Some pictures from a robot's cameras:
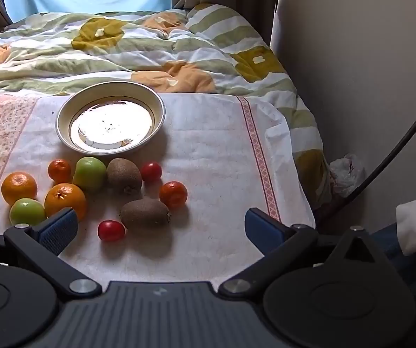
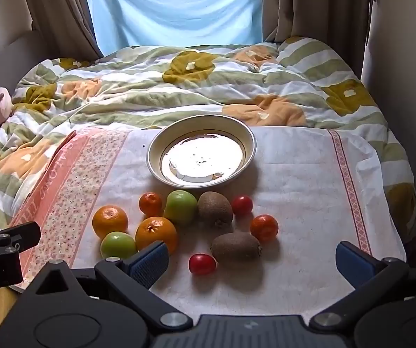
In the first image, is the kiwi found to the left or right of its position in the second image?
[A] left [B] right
[A] left
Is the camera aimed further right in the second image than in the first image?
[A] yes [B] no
[B] no
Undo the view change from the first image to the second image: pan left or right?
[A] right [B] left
[A] right
